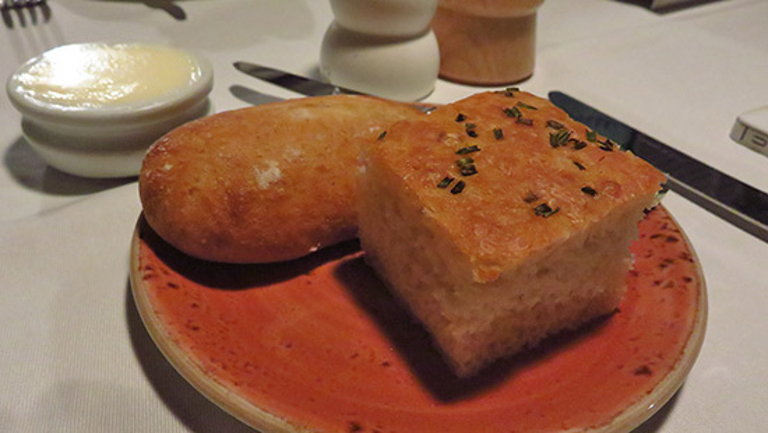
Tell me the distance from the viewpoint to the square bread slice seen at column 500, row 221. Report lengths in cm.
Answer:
18.2 cm.
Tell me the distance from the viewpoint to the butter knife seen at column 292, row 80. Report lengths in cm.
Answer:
31.9 cm.
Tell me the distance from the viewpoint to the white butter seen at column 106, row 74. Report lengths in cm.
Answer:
26.6 cm.
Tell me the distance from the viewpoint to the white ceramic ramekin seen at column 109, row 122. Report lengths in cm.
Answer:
24.3 cm.
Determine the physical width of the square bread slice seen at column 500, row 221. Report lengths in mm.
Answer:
72 mm.
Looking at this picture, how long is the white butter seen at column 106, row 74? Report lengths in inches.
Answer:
2.6 in.
